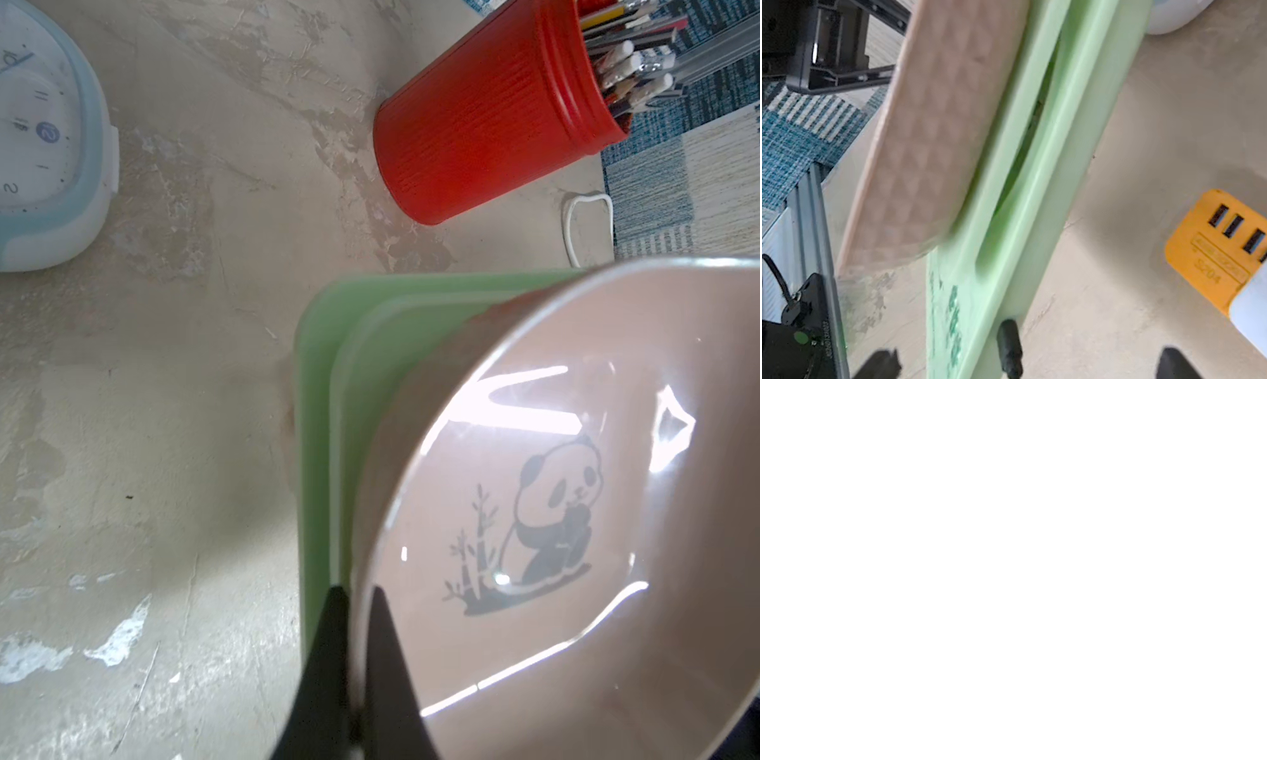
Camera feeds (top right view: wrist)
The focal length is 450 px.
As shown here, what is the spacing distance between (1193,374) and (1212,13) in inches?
12.28

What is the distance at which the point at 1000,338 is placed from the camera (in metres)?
0.167

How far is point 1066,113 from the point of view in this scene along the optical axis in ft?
0.442

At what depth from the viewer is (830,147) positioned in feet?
2.391

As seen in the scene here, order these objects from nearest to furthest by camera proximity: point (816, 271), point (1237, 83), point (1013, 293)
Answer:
point (1013, 293) < point (1237, 83) < point (816, 271)

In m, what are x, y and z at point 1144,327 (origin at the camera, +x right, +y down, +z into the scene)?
(0.081, 0.077, 0.286)

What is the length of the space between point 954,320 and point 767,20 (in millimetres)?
164

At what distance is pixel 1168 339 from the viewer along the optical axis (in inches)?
10.76

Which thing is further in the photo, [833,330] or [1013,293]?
[833,330]

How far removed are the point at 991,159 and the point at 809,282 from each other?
49.7cm

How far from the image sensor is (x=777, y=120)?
2.205ft

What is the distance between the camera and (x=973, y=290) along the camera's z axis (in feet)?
0.567

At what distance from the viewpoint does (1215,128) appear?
0.297 metres

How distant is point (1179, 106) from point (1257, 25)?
0.075 metres

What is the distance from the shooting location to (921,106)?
12.4 cm

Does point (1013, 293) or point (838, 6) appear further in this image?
point (838, 6)

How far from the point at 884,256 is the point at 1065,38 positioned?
0.088 metres

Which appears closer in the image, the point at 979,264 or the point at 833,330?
the point at 979,264

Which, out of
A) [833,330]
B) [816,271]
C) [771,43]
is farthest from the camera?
[816,271]

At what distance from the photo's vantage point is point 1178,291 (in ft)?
0.915

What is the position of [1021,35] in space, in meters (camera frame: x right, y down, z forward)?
(0.002, -0.046, 0.136)

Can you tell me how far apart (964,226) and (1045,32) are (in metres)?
0.069

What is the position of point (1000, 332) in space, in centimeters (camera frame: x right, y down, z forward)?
(-0.5, 4.6, 16.7)
